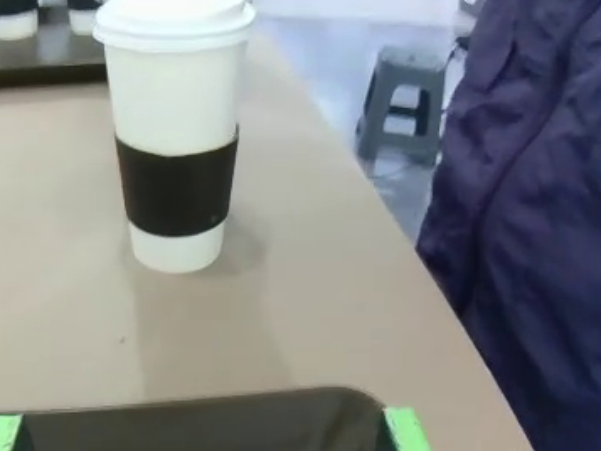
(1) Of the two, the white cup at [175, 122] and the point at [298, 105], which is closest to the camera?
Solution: white cup at [175, 122]
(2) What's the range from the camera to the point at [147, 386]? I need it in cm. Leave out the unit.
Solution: 30.3
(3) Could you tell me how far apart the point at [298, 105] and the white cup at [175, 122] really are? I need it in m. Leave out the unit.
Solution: 0.327
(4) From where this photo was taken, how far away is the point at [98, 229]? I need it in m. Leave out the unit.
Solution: 0.413
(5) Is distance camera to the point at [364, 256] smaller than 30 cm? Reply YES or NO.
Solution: NO
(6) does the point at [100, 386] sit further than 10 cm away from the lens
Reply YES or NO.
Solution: YES
